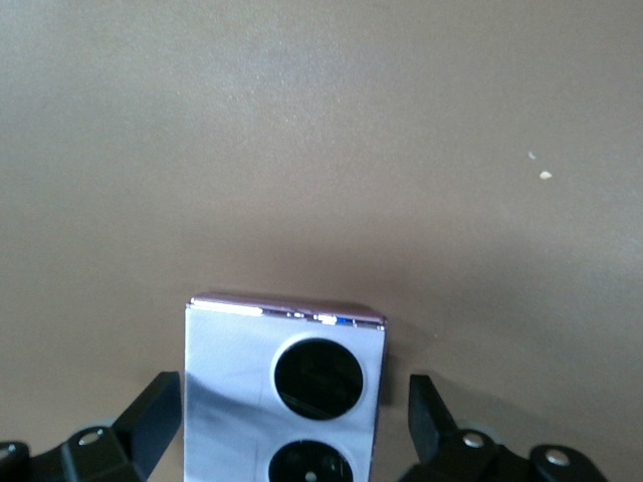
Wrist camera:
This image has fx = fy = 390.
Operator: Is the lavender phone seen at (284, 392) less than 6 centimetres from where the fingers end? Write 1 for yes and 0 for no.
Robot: 1
